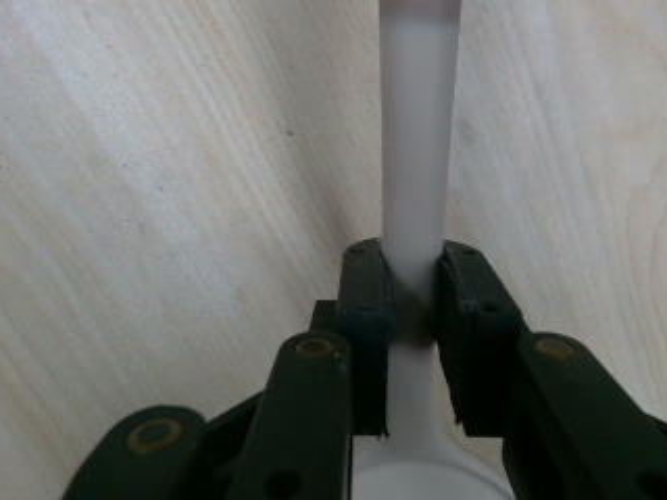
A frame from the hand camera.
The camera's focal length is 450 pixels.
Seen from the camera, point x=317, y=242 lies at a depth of 140 millimetres.
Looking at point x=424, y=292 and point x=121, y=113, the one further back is point x=121, y=113.
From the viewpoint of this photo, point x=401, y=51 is 78 millimetres away.
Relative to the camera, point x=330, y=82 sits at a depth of 126 millimetres.
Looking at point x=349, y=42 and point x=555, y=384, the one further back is point x=349, y=42.
